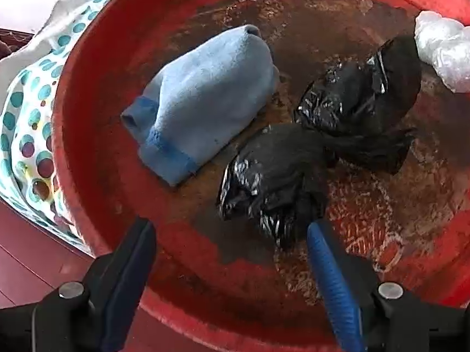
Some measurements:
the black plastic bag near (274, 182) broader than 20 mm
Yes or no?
Yes.

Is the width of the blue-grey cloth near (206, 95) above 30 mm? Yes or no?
Yes.

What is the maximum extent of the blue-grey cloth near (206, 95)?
Maybe 97 mm.

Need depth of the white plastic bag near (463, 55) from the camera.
Estimated at 180 mm.

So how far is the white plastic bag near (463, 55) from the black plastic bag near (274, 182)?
Looks like 156 mm.

